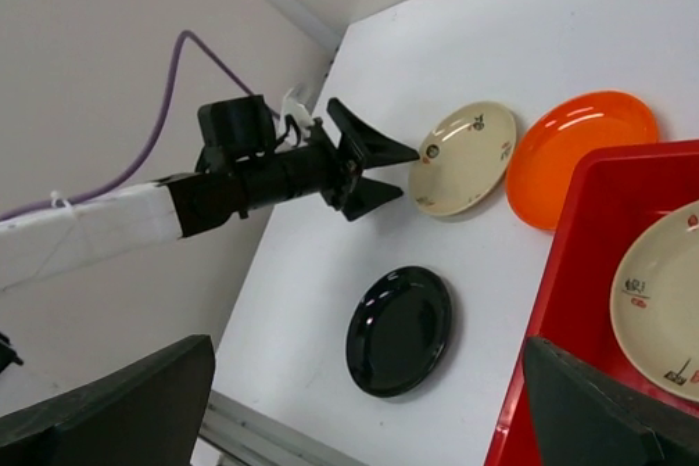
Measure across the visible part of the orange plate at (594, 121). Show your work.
Physical span ~ 14.8 cm
Edge pixels: (510, 205), (634, 98)
Span in pixels = sqrt((634 - 510)**2 + (205 - 98)**2) = 164 px
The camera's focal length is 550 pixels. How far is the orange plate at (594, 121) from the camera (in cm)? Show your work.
Distance from the camera = focal length * physical span / span in pixels = 550 * 14.8 / 164 = 49.6 cm
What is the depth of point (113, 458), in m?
0.099
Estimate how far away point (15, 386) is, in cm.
45.7
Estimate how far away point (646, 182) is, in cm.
42.0
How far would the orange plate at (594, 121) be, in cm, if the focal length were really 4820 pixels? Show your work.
Distance from the camera = focal length * physical span / span in pixels = 4820 * 14.8 / 164 = 435.0 cm
